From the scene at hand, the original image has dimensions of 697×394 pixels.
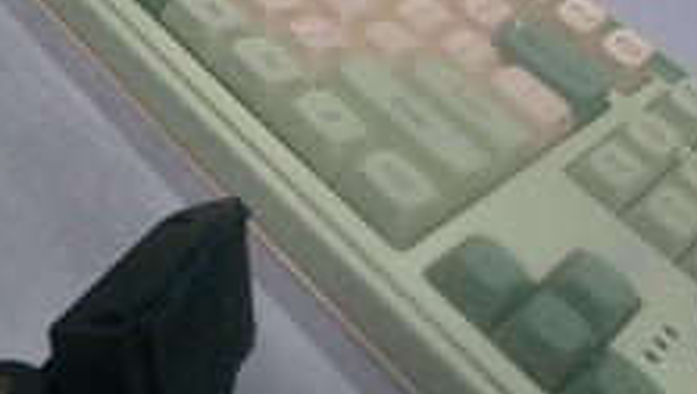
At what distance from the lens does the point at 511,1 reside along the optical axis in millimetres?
223

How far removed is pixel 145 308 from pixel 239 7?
13.7 cm

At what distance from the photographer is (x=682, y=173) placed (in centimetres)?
17.4

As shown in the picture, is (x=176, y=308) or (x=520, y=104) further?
(x=520, y=104)

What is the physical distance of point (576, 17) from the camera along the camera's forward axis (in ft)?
0.70

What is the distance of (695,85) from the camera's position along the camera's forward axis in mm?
199

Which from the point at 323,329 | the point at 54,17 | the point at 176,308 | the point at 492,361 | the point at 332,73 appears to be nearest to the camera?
the point at 176,308

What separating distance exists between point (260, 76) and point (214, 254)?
92mm

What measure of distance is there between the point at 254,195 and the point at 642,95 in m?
0.13

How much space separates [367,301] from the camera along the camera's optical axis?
14.7 centimetres

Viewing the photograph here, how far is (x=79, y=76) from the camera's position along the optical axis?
0.20 m

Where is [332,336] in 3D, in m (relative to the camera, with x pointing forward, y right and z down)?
(0.156, -0.003, 0.032)

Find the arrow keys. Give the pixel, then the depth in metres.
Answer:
(557, 317), 0.137 metres

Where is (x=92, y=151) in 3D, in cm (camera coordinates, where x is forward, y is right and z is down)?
(17.7, -6.4, -1.1)

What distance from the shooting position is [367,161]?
0.16 meters

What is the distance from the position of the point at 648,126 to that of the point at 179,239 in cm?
14.8

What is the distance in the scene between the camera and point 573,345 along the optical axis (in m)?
0.13

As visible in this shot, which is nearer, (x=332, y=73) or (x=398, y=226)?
(x=398, y=226)
